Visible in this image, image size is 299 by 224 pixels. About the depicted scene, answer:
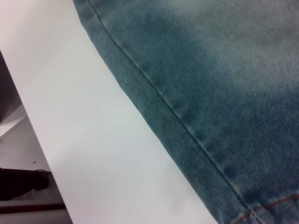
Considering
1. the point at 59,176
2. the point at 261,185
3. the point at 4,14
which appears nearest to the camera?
the point at 261,185

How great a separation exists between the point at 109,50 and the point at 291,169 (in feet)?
0.639

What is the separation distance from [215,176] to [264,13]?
0.426 feet

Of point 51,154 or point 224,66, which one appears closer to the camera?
point 224,66

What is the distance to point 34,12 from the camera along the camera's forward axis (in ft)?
1.238

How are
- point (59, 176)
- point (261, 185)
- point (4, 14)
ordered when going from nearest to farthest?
1. point (261, 185)
2. point (59, 176)
3. point (4, 14)

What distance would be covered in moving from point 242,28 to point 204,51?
3.4 centimetres

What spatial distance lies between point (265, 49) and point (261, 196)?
10.6 centimetres

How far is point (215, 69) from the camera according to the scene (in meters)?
0.226

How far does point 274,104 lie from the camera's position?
200 mm

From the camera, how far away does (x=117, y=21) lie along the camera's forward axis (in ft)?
0.940

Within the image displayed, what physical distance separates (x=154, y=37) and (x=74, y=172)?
0.151 m

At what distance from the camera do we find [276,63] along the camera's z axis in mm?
207

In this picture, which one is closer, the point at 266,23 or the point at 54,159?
the point at 266,23

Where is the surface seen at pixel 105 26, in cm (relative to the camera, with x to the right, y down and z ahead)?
(-4.9, -8.9, 29.3)

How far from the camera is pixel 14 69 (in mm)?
368

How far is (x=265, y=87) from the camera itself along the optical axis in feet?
0.673

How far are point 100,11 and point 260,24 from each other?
168 millimetres

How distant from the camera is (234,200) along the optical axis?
0.195 m

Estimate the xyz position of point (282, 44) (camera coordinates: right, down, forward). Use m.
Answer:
(0.095, -0.050, 0.208)

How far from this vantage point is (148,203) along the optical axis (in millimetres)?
233

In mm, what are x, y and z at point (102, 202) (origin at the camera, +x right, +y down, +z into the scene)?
(-45, 81, 255)

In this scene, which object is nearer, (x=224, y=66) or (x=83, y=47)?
(x=224, y=66)
